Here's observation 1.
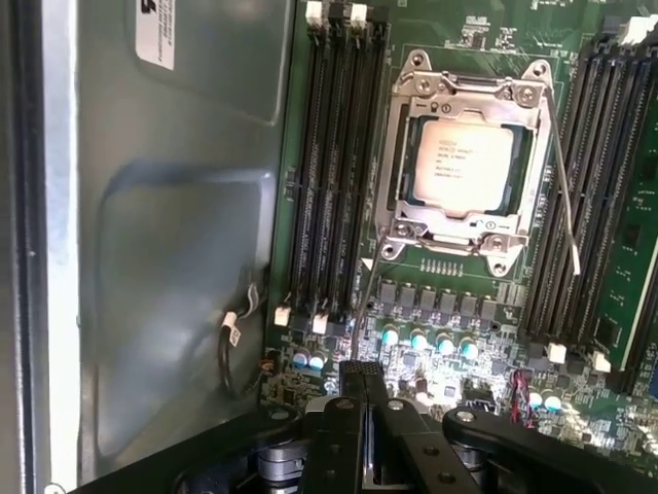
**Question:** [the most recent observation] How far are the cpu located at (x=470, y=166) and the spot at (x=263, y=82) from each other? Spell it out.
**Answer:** one hundred two millimetres

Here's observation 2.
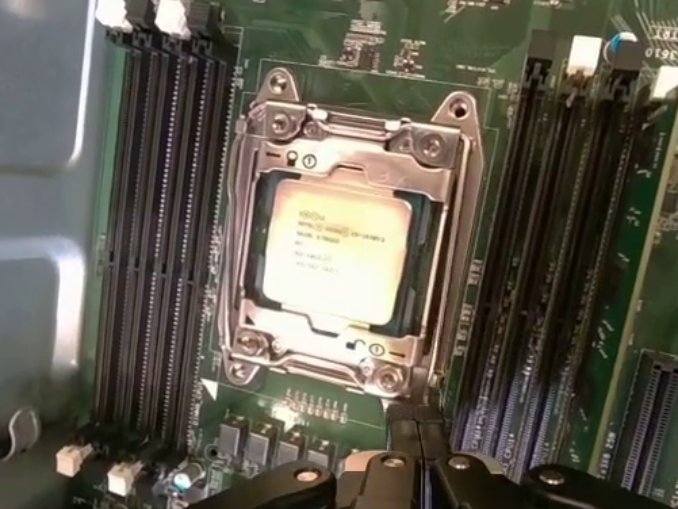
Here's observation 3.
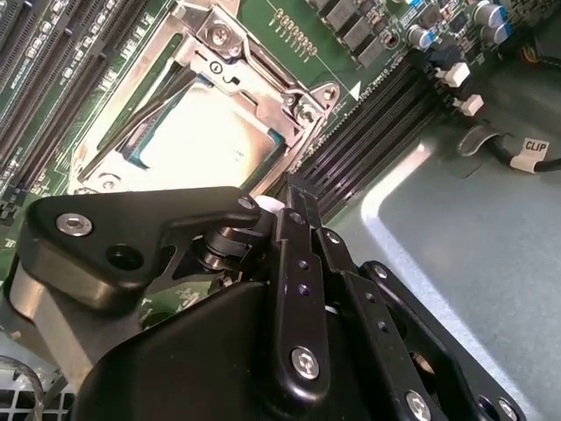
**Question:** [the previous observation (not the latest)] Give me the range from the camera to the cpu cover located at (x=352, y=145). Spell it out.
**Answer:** one hundred fifty-four millimetres

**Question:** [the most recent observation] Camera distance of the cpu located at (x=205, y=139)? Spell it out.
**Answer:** one hundred thirty-two millimetres

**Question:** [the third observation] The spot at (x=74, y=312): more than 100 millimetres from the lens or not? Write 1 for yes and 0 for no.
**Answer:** 0

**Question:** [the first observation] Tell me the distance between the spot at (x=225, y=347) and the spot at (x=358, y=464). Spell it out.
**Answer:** one hundred four millimetres

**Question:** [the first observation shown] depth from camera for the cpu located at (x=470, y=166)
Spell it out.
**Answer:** one hundred ninety-one millimetres

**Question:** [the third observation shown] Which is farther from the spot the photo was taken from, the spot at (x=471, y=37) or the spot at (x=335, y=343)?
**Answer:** the spot at (x=471, y=37)

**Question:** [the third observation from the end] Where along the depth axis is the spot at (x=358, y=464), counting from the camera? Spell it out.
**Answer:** eighty-three millimetres

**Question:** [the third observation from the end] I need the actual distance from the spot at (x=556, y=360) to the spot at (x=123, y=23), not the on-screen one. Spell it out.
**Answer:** two hundred eight millimetres

